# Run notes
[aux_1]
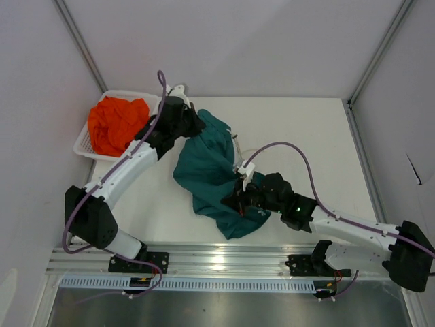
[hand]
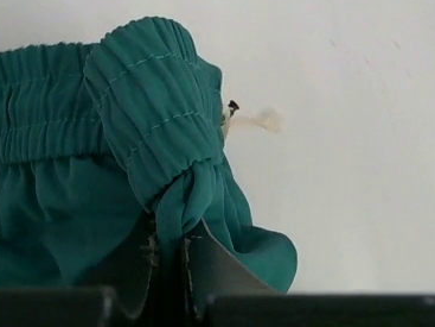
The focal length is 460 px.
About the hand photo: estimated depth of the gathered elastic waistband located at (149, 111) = 13 cm.
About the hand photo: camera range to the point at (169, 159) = 12 cm.
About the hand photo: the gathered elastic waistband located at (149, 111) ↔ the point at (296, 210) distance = 36 cm.
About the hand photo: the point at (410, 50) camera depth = 58 cm.
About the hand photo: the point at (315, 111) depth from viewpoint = 49 cm.
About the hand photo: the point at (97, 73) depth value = 13 cm.
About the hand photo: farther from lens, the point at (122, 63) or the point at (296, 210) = The point at (296, 210).
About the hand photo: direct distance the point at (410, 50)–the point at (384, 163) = 15 cm.
